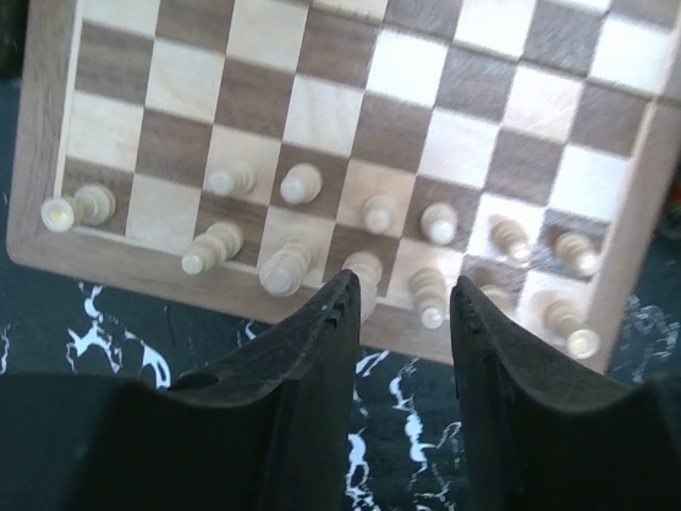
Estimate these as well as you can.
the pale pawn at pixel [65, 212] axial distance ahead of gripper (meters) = 0.056
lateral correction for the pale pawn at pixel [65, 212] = left
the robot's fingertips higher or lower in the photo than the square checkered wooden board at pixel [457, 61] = lower
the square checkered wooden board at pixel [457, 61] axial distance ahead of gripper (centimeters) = 11.7
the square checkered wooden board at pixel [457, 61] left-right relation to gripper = right
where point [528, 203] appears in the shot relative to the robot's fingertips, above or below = above
